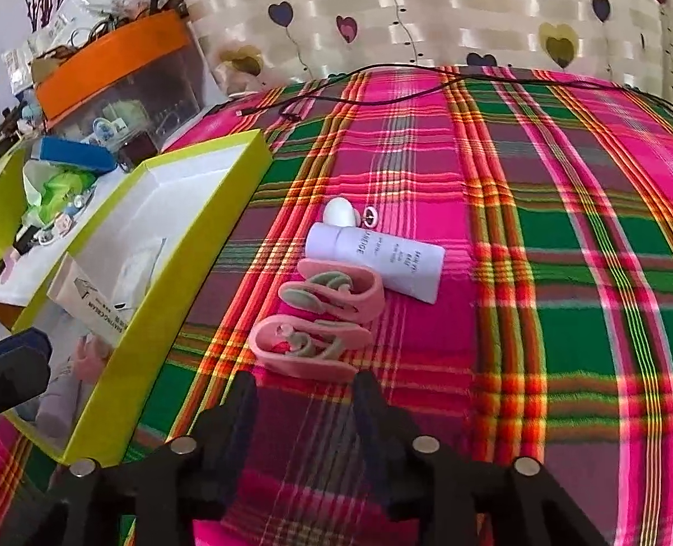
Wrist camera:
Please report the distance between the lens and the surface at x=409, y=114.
about 31.3 cm
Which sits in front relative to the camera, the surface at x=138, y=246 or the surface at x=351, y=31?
the surface at x=138, y=246
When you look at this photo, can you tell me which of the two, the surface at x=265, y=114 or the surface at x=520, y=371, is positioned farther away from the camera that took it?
the surface at x=265, y=114
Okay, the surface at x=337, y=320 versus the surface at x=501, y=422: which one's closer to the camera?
the surface at x=501, y=422
